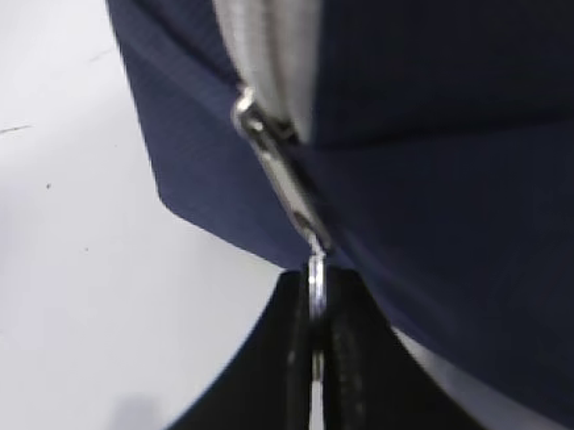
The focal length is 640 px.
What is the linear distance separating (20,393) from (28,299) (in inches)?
1.09

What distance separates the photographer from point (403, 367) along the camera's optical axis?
0.085 metres

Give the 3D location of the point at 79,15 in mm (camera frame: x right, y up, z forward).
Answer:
(-87, 84, 274)

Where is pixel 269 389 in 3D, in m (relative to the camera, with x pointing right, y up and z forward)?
(-0.002, -0.021, 0.081)

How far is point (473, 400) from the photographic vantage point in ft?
0.516

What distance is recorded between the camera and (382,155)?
0.284ft

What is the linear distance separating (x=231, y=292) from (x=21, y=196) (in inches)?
3.15

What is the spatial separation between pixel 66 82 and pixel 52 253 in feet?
0.265

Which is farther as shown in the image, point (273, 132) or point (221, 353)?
point (221, 353)

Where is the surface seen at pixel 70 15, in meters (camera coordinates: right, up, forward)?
(-0.091, 0.084, 0.275)

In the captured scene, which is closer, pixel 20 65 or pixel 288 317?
pixel 288 317

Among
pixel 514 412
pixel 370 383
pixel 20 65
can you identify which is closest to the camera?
pixel 370 383

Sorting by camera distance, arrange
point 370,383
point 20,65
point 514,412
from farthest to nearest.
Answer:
point 20,65
point 514,412
point 370,383

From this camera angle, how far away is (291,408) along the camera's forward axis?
0.077 m

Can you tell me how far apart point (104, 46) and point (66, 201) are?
0.080 meters

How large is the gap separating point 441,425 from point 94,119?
0.617 ft

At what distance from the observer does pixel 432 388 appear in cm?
8.0

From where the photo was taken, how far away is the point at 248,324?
0.174 metres

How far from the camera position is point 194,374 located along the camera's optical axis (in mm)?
168

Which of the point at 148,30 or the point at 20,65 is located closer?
the point at 148,30

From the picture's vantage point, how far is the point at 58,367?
0.172 metres

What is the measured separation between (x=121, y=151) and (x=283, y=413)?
0.159m

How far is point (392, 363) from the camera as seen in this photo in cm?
8.6
